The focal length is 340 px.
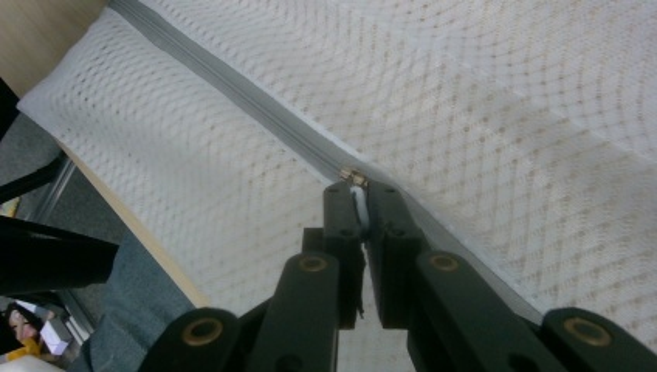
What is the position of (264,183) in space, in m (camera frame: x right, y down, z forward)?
(-0.031, -0.001, 0.165)

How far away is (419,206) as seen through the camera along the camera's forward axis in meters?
0.131

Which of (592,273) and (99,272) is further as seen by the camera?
(99,272)

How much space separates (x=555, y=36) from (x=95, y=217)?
4.288ft

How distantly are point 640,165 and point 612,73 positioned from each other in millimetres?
35

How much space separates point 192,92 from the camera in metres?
0.187

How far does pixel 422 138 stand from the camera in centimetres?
14.5

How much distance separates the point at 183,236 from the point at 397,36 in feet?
0.476

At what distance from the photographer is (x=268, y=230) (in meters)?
0.162

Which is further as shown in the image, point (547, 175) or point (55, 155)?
point (55, 155)

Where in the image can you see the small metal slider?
(355, 179)

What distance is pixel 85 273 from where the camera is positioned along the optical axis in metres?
0.390

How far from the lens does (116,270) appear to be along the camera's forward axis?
0.260m

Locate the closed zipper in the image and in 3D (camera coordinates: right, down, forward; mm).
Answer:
(233,89), at (-51, -52, 181)

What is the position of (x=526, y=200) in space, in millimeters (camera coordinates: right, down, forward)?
(77, 6, 130)

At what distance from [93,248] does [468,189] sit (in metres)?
0.432

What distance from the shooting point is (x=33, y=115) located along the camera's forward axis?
21.1 centimetres

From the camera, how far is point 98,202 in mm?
1104

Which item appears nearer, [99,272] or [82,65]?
[82,65]
